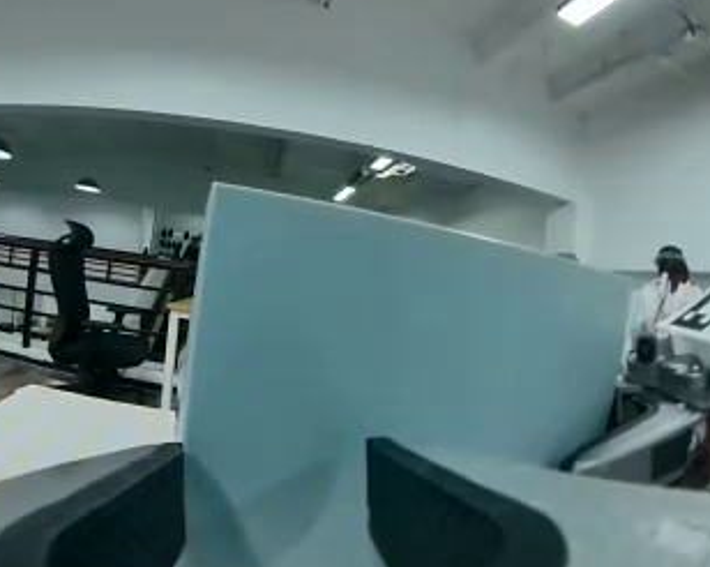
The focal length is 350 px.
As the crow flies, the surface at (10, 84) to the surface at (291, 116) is 2.48 m.
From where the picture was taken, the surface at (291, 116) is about 2.46 m away.
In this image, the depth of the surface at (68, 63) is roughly 1.90 m.
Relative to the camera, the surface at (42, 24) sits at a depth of 1.76 m.
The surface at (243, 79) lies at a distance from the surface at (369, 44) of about 1.12 m.
